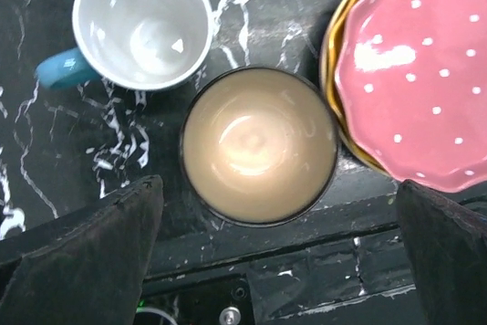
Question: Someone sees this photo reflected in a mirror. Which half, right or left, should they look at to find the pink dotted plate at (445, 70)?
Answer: left

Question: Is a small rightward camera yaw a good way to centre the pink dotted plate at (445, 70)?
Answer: yes

